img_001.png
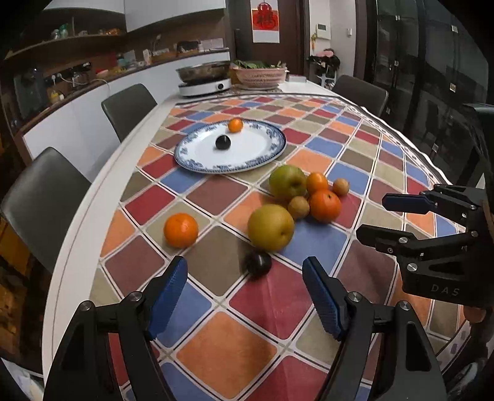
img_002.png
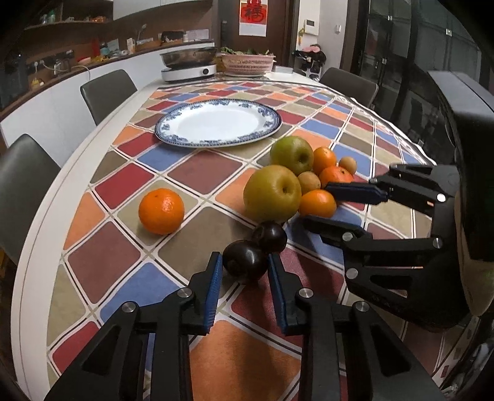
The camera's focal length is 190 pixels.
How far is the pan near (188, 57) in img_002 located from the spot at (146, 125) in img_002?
The distance of the pan near (188, 57) in img_002 from the spot at (146, 125) in img_002 is about 19.3 inches.
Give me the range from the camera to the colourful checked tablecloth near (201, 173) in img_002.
The distance from the camera to the colourful checked tablecloth near (201, 173) in img_002 is 8.4 inches.
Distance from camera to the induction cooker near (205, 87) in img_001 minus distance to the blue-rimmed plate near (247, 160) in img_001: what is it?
Subtracting the depth of the blue-rimmed plate near (247, 160) in img_001 from that of the induction cooker near (205, 87) in img_001 gives 13.8 inches.
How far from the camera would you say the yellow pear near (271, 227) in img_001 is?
The range from the camera to the yellow pear near (271, 227) in img_001 is 6.8 inches.
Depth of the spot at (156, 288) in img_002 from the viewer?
From the lens, the spot at (156, 288) in img_002 is about 4.8 inches away.
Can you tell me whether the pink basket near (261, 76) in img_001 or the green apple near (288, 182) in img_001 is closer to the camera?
Depth-wise, of the pink basket near (261, 76) in img_001 and the green apple near (288, 182) in img_001, the nearer is the green apple.
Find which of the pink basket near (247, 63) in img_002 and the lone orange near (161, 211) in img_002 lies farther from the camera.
From the camera's viewpoint, the farther of the pink basket near (247, 63) in img_002 and the lone orange near (161, 211) in img_002 is the pink basket.
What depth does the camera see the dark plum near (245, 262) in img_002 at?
Seen from the camera, the dark plum near (245, 262) in img_002 lies at a depth of 4.2 inches.
